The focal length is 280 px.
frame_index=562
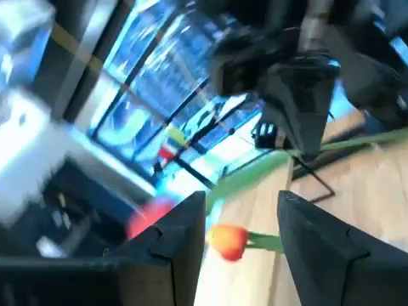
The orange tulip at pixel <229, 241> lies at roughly 28cm from the camera.
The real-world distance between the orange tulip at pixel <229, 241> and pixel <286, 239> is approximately 19cm.
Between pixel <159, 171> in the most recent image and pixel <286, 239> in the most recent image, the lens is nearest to pixel <286, 239> in the most recent image.
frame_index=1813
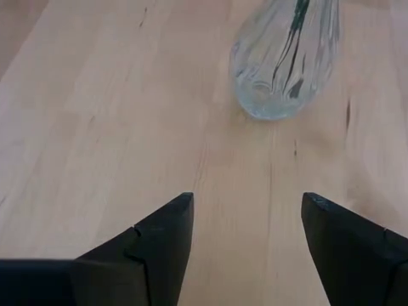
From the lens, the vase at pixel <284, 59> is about 15cm away.
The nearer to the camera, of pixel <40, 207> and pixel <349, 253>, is pixel <349, 253>.
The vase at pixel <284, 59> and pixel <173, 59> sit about 9cm from each other.
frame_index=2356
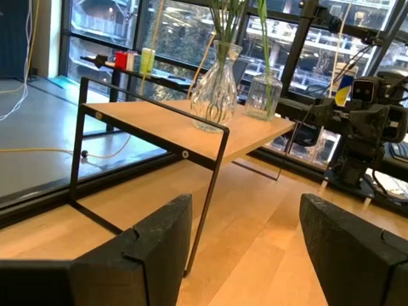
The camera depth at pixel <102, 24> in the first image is 347cm.
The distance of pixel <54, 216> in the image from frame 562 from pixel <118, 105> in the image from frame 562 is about 187cm.
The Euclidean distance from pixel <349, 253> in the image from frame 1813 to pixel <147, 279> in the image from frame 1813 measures 5cm.
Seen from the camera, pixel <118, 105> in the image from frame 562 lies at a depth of 444cm.
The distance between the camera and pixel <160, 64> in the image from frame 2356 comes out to 399cm.
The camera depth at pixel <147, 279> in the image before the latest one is 6cm.
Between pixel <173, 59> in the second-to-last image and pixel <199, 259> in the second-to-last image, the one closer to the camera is pixel <199, 259> in the second-to-last image.
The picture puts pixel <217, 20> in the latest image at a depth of 35cm.
